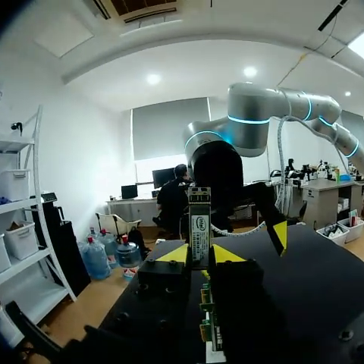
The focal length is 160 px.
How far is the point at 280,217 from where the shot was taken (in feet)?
0.548

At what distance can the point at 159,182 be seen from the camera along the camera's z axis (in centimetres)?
283.0

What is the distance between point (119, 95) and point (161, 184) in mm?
1791

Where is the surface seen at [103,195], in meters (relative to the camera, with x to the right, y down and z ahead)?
(-1.359, 0.219, 2.513)

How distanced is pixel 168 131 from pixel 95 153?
1.440 m

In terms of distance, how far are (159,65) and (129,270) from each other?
97.28 inches

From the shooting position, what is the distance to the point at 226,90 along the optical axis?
2.552m

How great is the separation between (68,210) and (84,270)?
80.1cm

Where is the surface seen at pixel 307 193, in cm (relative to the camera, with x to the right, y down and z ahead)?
(158.3, 14.4, 156.6)

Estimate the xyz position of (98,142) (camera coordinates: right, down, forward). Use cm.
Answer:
(-146.9, -67.4, 244.8)

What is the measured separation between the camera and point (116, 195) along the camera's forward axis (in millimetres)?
2904

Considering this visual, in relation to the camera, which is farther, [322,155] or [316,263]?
[322,155]

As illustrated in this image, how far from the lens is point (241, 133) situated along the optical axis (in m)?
0.313

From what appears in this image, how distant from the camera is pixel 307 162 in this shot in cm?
242.2

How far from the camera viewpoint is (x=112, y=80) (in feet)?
6.034

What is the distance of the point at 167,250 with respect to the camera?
0.586m

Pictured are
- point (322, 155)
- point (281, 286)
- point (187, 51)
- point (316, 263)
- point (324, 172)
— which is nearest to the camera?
point (281, 286)

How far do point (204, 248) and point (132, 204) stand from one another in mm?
3381

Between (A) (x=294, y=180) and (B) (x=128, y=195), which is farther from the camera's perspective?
(B) (x=128, y=195)

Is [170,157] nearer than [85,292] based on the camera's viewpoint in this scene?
No

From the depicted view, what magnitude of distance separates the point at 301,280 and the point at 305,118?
0.440m

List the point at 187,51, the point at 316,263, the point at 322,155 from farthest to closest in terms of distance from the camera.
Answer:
the point at 322,155 → the point at 187,51 → the point at 316,263

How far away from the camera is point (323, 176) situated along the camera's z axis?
2077 mm
